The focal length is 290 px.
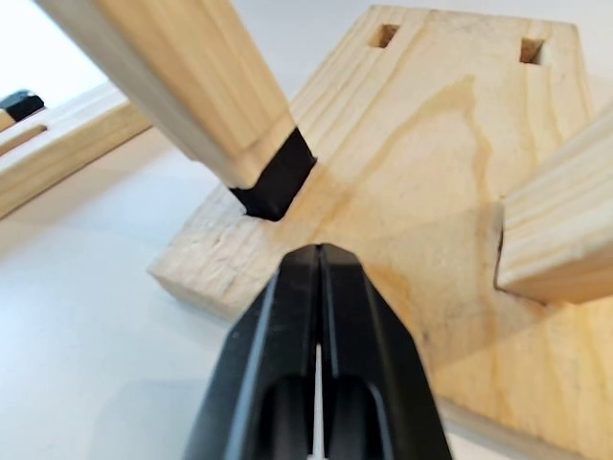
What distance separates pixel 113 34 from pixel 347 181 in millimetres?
86

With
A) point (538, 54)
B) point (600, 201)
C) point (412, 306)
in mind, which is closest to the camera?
point (600, 201)

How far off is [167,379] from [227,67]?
0.103m

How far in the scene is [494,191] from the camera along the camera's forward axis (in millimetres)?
112

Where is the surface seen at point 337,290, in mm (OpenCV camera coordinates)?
(7, 11, 71)

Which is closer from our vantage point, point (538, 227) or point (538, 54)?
point (538, 227)

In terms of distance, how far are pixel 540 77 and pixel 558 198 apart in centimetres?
11.4

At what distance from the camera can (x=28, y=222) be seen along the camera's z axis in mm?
150

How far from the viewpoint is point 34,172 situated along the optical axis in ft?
0.498

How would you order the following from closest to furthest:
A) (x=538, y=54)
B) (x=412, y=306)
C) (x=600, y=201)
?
(x=600, y=201) → (x=412, y=306) → (x=538, y=54)

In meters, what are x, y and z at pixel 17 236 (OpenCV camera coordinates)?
(-0.148, -0.004, 0.145)

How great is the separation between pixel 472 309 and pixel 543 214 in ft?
0.107

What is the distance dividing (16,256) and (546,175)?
0.712ft

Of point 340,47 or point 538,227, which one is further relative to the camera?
point 340,47

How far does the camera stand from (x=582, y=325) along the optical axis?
0.270ft

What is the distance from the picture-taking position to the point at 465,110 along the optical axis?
138mm

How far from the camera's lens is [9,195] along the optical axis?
0.488 ft

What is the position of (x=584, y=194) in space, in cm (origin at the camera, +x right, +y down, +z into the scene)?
(6.5, -1.2, 6.8)

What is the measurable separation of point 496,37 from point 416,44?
0.046m

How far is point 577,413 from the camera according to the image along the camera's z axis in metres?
0.072

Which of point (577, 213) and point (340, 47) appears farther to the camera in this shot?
point (340, 47)

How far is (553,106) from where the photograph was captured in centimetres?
13.3

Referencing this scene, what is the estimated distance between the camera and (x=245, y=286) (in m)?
0.103
